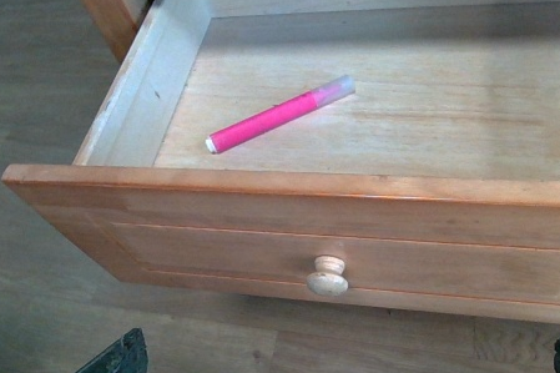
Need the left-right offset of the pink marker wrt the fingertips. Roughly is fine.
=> left: 3 cm
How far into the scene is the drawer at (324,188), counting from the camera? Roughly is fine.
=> 24 cm
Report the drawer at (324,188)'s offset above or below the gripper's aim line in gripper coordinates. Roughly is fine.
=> down: 3 cm
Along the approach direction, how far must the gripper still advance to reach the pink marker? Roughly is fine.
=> 32 cm
